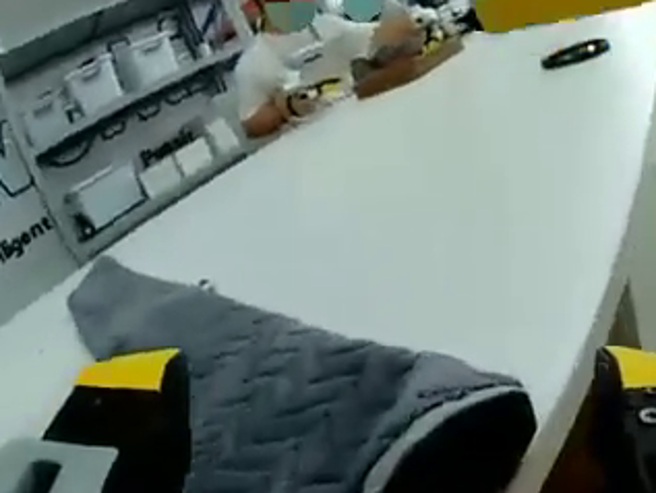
real distance the long grey quilted towel at (305, 465) to the white table at (460, 206) (centimeters): 24.2
deeper object, the surface at (543, 3) vs the white table at (460, 206): white table at (460, 206)
sensor-to-long grey quilted towel at (305, 465) distance (centimeters): 15.2
nearest to cam (the surface at (396, 162)|the surface at (644, 162)): surface at (644, 162)
